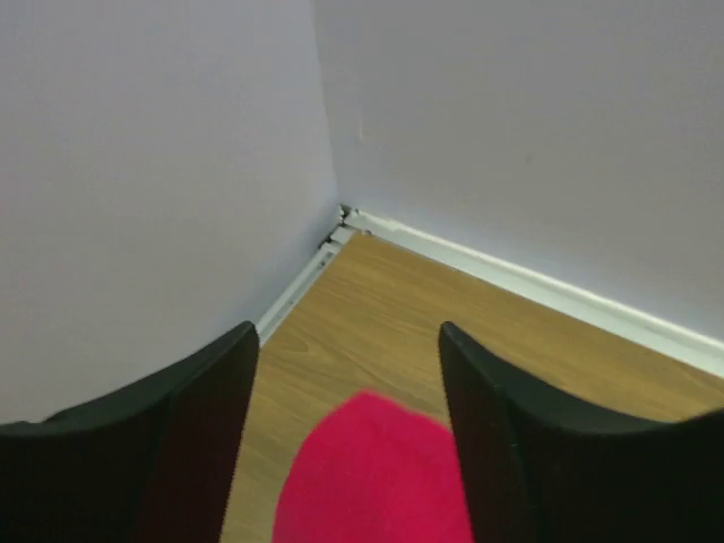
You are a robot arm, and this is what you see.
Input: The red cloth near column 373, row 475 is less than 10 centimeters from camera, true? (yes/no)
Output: No
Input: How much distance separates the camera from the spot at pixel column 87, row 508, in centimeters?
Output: Approximately 6.1 centimeters
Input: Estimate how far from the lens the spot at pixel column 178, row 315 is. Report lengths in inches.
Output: Approximately 15.6 inches
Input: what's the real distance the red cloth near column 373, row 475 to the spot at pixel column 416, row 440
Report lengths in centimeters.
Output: Approximately 4.5 centimeters
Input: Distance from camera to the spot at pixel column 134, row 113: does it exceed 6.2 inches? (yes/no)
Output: Yes
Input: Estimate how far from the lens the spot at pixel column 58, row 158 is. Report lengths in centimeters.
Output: Approximately 26.0 centimeters
